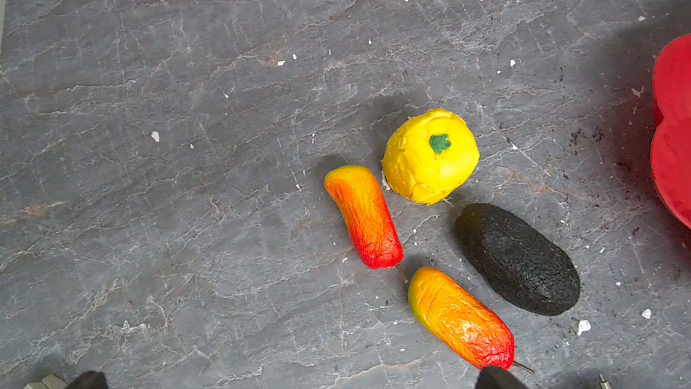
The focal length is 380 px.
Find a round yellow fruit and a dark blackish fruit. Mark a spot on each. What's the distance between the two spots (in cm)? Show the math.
Round yellow fruit: pixel (431, 153), depth ~ 26.5 cm
Dark blackish fruit: pixel (529, 270), depth ~ 26.5 cm
Offset in the image plane ~ 10.3 cm
Depth offset = 26.5 - 26.5 = 0.0 cm
Distance = sqrt(offset in the image plane**2 + depth offset**2) = sqrt(10.3**2 + 0.0**2) = 10.3 cm
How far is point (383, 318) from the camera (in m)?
0.298
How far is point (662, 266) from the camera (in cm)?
30.4
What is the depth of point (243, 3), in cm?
37.1
